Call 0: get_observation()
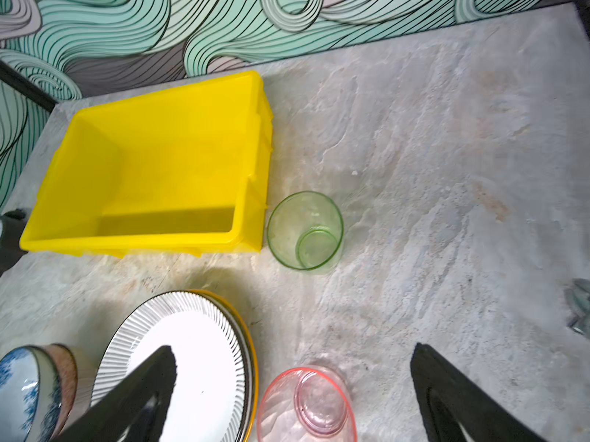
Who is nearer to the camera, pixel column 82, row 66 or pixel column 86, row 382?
pixel column 86, row 382
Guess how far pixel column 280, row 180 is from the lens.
39.8 centimetres
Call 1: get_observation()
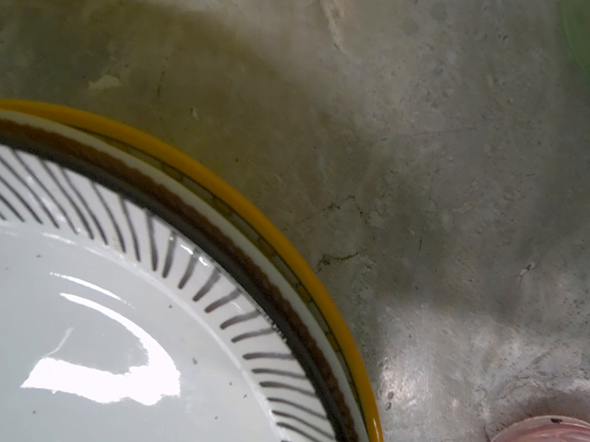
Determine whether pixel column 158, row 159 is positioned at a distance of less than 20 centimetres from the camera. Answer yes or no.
yes
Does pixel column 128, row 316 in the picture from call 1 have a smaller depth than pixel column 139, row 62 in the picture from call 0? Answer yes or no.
yes
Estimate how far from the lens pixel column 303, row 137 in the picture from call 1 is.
13.6 centimetres
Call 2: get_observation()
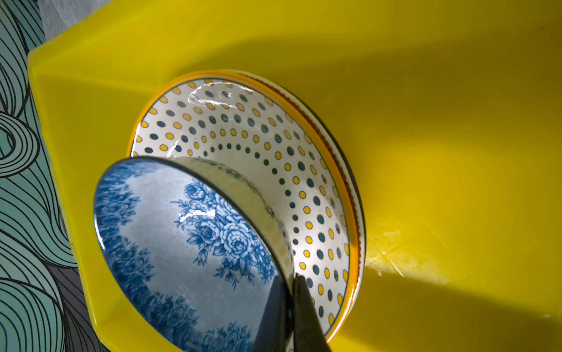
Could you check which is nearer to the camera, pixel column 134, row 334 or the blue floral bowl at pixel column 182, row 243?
the blue floral bowl at pixel column 182, row 243
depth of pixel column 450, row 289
13.3 centimetres
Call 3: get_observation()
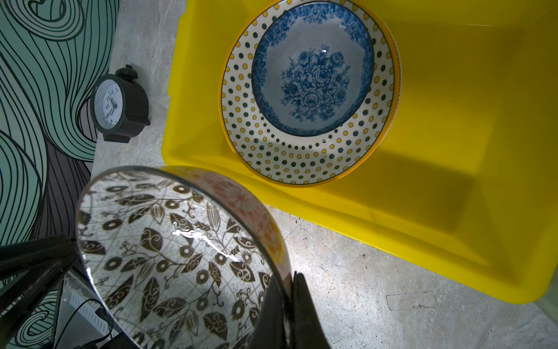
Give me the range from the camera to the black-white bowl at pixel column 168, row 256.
13.4 centimetres
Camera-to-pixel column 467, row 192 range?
21.7 centimetres
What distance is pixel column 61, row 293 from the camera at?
48.9 centimetres
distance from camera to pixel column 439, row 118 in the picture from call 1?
12.6 centimetres
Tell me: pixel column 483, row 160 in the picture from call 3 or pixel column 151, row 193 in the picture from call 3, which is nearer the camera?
pixel column 151, row 193 in the picture from call 3
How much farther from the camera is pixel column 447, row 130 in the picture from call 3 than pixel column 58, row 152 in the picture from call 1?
13.3 centimetres
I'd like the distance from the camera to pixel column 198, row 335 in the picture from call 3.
12.2 centimetres
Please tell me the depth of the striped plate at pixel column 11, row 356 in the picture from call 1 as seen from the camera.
13.0 centimetres
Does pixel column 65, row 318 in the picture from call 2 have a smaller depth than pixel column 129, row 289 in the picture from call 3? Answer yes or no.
no
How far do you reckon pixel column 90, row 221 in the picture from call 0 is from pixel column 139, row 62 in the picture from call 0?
35.7 centimetres
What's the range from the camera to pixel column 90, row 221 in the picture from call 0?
44.9 centimetres
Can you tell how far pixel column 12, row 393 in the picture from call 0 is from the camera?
32.1 centimetres
